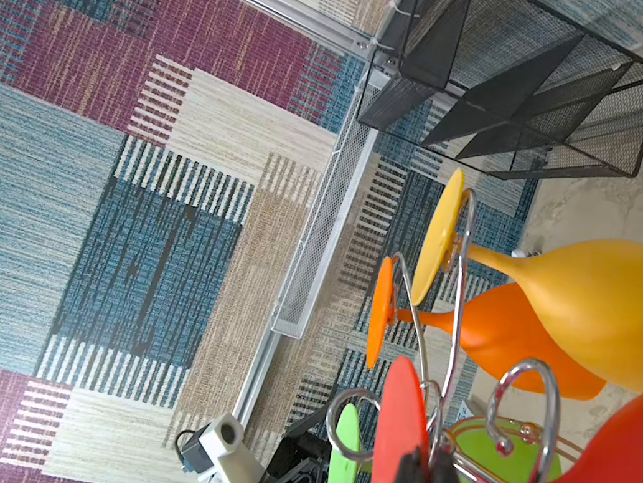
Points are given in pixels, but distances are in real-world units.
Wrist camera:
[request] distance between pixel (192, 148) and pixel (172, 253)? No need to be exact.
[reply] 0.18 m.
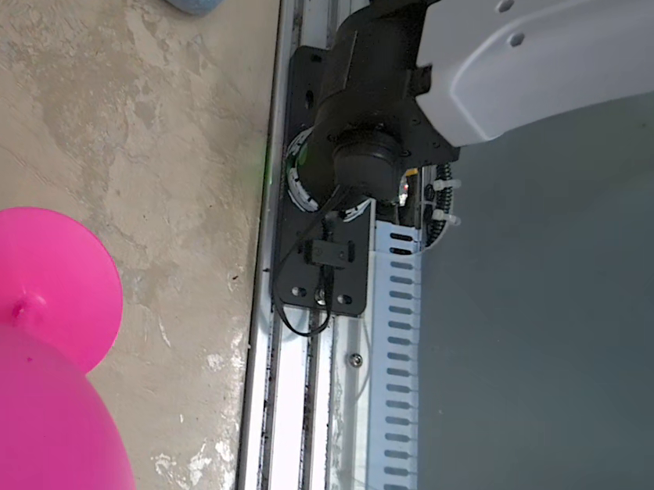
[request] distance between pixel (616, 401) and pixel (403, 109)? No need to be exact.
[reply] 0.33 m.
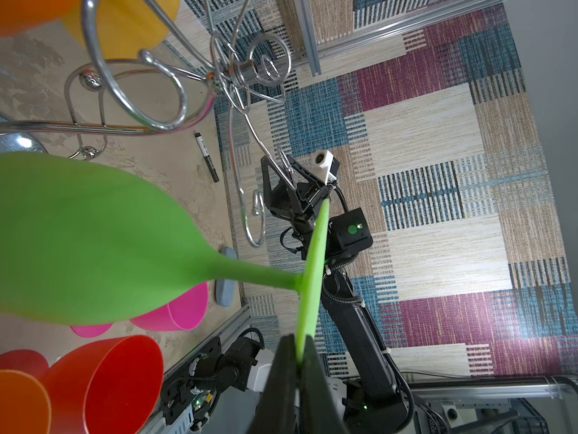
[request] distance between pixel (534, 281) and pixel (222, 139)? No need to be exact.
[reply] 1.04 m.
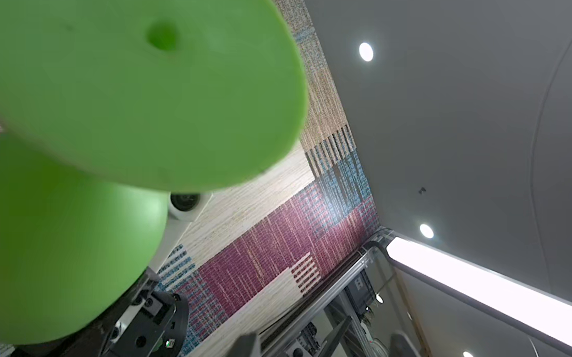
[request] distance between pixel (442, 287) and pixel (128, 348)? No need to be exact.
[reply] 0.63 m.
